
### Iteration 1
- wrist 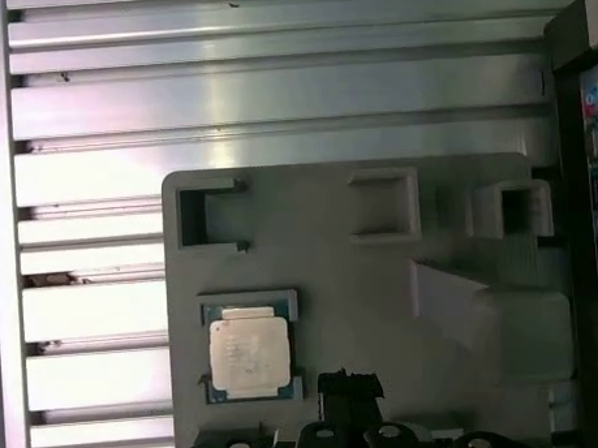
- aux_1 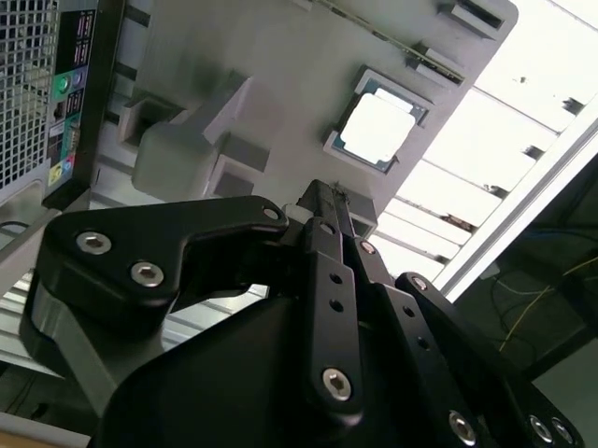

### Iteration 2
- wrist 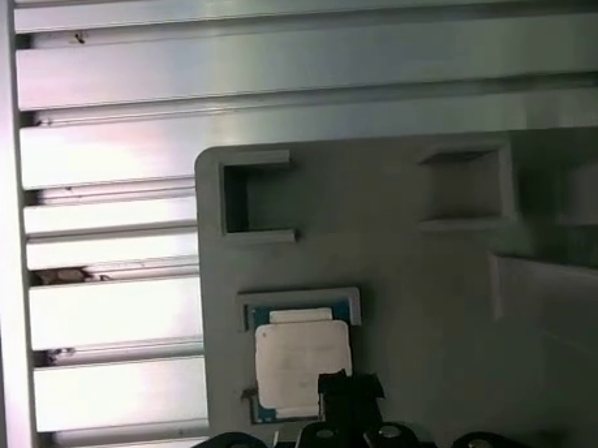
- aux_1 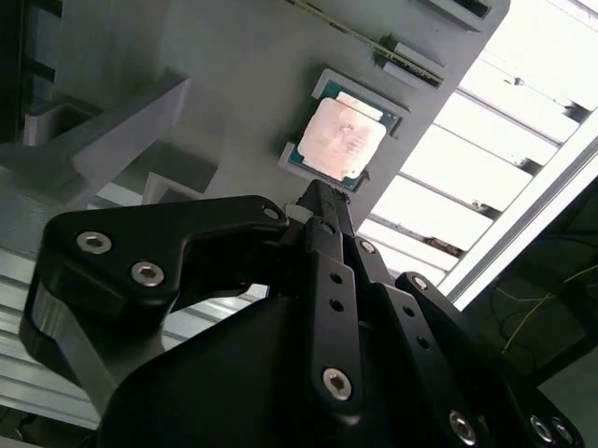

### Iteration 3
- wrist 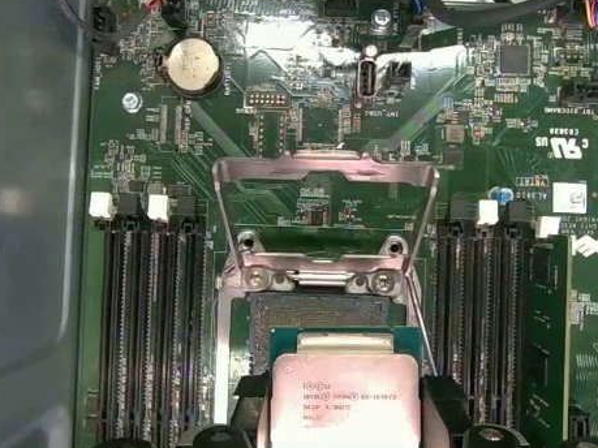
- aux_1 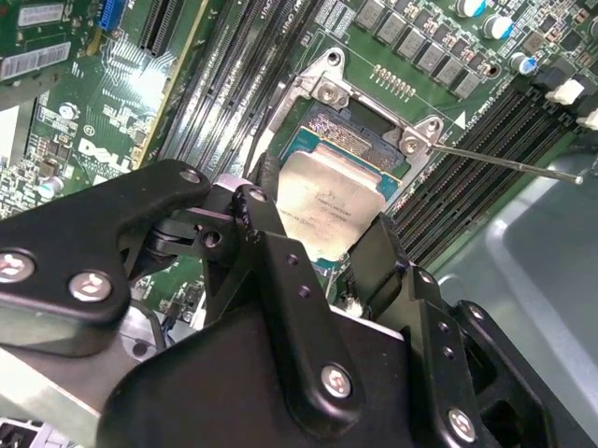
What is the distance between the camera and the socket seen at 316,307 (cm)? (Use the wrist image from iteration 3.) 19.4
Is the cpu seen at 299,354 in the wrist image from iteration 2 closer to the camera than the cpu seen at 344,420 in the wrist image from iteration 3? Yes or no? no
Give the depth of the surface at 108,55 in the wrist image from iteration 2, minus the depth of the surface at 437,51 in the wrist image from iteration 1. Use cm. -4.7
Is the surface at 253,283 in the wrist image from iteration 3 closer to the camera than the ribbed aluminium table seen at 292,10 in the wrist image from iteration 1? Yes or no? yes
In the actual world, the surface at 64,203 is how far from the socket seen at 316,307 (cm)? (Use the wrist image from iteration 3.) 10.0
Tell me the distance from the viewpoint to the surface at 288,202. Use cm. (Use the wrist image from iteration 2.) 25.2
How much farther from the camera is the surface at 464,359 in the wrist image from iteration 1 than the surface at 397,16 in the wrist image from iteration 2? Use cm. 4.3
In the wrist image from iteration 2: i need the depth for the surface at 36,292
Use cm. 26.0
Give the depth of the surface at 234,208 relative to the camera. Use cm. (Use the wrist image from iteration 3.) 19.8
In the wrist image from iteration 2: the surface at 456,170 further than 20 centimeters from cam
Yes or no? yes
